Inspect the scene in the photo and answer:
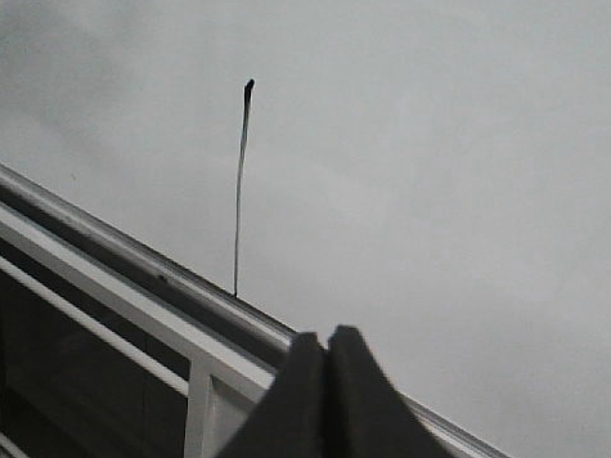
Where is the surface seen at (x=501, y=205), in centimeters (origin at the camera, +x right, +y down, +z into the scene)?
(9.3, -1.1, 29.7)

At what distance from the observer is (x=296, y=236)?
379 millimetres

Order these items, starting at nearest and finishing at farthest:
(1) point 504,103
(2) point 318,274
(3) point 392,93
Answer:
(1) point 504,103 → (3) point 392,93 → (2) point 318,274

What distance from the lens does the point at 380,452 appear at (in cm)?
7.4

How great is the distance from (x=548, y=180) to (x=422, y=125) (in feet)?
0.214

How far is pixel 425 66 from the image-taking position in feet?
0.967

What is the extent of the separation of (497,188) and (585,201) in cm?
4.0

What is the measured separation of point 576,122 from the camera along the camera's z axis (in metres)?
0.264

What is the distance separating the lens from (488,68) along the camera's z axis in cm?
27.8

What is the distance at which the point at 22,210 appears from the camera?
573mm

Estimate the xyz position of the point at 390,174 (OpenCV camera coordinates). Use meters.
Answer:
(0.044, -0.029, 0.326)

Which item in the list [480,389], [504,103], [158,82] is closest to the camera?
[504,103]

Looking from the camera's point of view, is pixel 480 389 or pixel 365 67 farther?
pixel 480 389

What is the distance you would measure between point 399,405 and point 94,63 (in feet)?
1.333

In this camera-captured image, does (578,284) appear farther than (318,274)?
No

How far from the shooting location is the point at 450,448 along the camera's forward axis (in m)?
0.358

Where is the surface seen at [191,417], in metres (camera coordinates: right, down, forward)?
(-0.089, 0.147, 0.506)

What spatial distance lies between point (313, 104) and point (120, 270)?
0.253 meters

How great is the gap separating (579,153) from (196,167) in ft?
0.778

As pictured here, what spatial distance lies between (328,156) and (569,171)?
5.01 inches

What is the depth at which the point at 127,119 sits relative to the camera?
0.434m

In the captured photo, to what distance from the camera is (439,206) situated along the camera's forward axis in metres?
0.316

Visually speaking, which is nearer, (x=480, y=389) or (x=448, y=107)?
(x=448, y=107)
